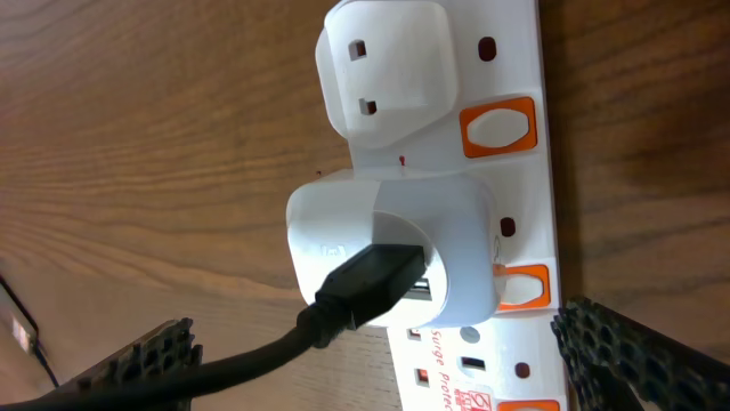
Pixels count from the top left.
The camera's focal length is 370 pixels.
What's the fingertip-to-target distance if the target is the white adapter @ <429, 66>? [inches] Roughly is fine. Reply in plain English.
Looks like 3 inches.
